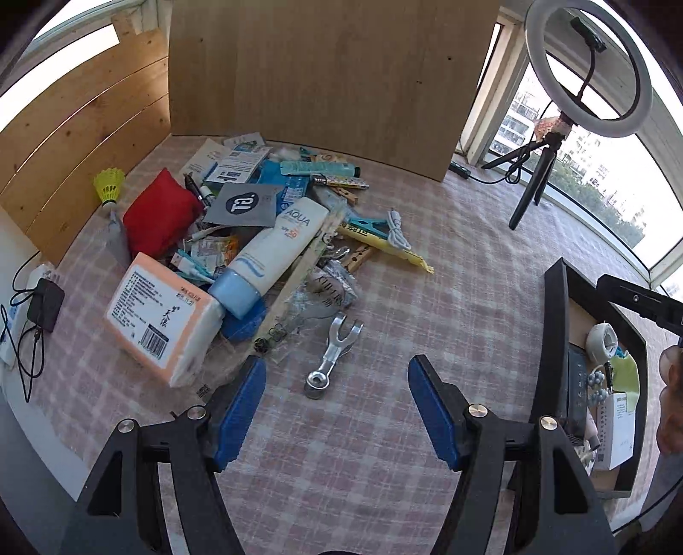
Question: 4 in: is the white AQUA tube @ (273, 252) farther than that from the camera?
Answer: Yes

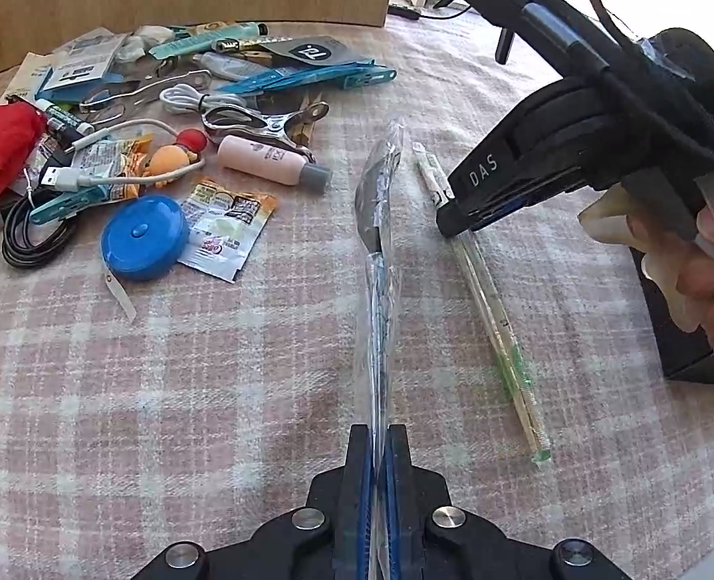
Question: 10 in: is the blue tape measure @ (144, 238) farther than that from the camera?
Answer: No

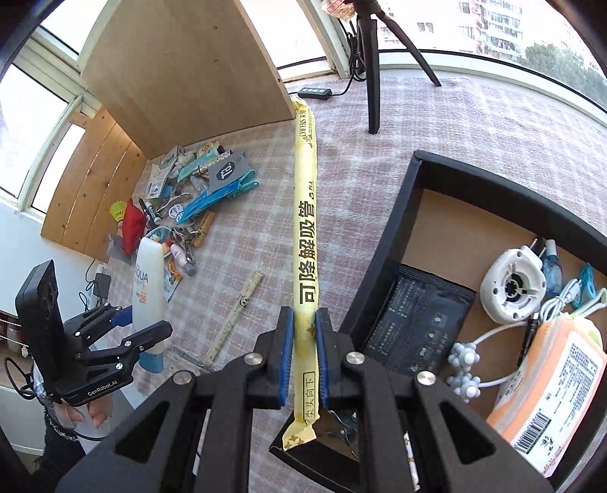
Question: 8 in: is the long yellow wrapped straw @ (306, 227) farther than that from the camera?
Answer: No

